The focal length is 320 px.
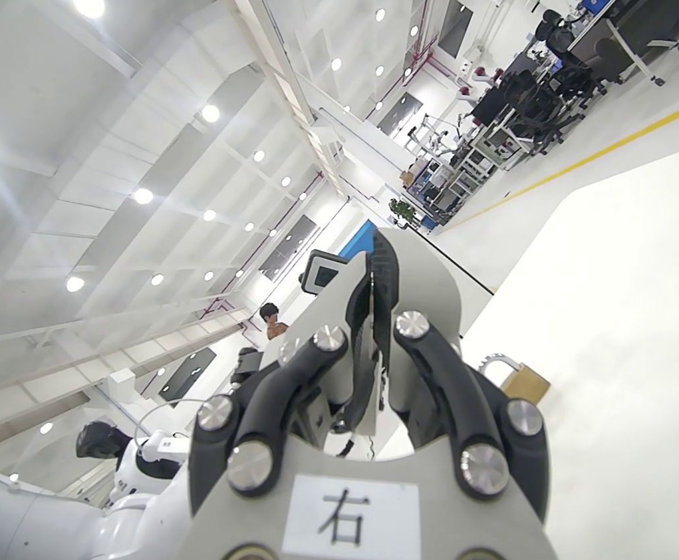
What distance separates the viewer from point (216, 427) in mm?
77

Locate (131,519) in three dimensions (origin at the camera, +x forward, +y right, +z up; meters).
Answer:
(0.422, -0.263, -0.303)

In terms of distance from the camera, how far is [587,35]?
103.00 inches

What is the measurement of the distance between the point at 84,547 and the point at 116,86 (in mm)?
4043

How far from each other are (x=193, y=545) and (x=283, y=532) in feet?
0.05

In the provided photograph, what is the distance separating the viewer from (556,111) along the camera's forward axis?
362.1cm

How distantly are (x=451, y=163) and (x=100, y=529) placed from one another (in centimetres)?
597.4

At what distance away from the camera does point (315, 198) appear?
7.20 m

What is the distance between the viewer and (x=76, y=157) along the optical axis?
3.20 meters

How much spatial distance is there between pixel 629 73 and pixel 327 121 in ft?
13.26

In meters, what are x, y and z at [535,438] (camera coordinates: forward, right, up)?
(0.070, 0.044, -0.035)

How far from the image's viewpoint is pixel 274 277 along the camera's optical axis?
7425mm

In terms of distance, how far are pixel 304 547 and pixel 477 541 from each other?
0.03 meters

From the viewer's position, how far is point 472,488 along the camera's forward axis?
0.193 ft

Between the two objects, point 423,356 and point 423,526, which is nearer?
point 423,526

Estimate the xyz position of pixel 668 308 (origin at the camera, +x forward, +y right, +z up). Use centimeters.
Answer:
(24.5, 27.9, -2.6)

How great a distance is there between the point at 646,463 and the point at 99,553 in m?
0.57

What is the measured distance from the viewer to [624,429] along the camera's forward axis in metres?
0.23

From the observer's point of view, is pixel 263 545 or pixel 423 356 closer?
pixel 263 545

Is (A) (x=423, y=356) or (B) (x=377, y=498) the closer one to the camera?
(B) (x=377, y=498)

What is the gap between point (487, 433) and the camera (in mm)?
67
